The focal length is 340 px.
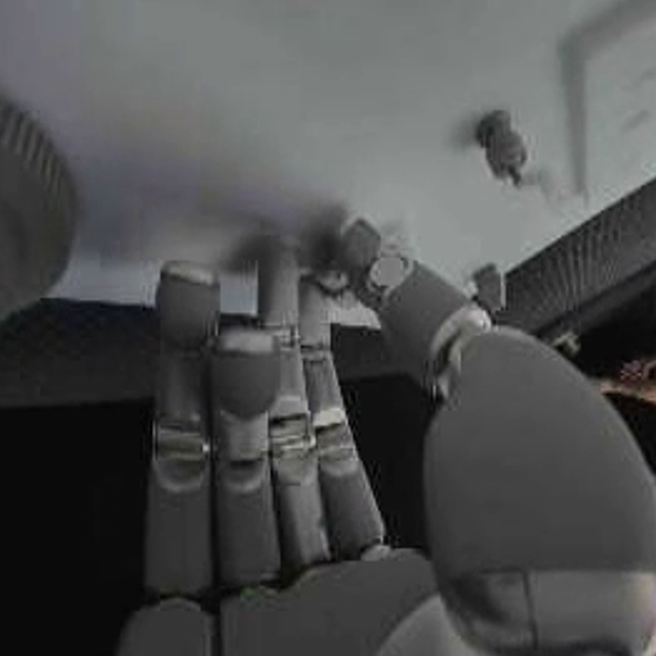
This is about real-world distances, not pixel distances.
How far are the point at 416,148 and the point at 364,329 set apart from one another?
0.157 m

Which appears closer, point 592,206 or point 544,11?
point 544,11

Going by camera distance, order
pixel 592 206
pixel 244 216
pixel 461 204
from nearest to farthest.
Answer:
pixel 244 216 → pixel 461 204 → pixel 592 206

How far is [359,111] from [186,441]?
8.9cm

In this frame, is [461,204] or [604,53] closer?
[604,53]

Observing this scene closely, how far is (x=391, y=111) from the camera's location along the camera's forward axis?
0.301ft

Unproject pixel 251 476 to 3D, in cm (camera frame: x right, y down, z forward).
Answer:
(-2.3, 3.4, 9.4)

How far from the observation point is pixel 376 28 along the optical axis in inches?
2.70

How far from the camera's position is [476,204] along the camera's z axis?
147mm

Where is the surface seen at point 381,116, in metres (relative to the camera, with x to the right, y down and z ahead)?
(0.014, -0.050, 0.093)

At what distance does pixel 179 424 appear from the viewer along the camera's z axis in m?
0.093

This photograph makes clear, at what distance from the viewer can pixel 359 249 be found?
0.117 metres

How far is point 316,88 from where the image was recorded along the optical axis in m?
0.080

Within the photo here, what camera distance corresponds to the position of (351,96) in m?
0.085

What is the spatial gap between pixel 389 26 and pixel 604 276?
1.725 feet

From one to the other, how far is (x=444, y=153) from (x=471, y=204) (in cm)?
4.2

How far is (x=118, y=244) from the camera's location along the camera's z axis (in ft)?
0.331

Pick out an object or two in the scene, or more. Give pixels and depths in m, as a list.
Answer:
- small peg (502,141): 0.097 m
